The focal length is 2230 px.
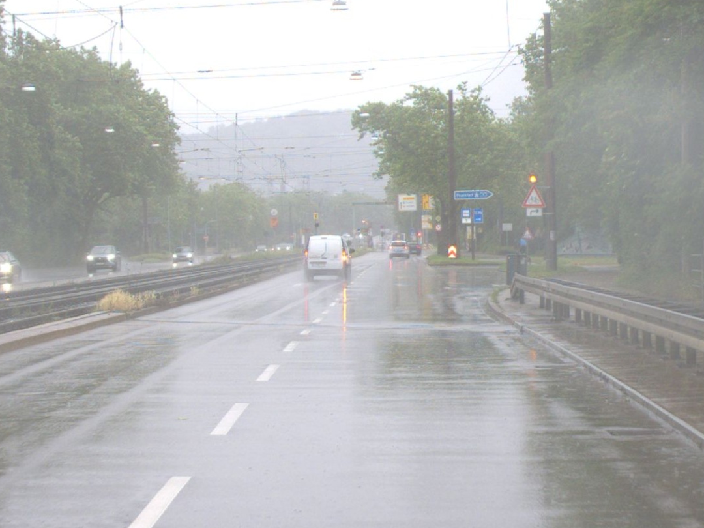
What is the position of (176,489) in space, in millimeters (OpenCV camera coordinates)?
(-1034, 1317, 13155)

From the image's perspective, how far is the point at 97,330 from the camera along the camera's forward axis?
34.6 m

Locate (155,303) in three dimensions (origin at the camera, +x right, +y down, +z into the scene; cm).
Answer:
(-392, 78, 4476)

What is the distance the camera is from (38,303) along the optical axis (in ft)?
144

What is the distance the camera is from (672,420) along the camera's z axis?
1894cm

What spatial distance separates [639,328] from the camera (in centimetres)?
3004

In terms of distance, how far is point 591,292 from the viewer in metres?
33.6

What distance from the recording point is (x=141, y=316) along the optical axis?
40.4 meters

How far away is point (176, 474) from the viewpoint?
13918mm

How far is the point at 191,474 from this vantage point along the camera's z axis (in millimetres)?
14197

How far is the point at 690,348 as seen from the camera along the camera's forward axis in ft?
80.4
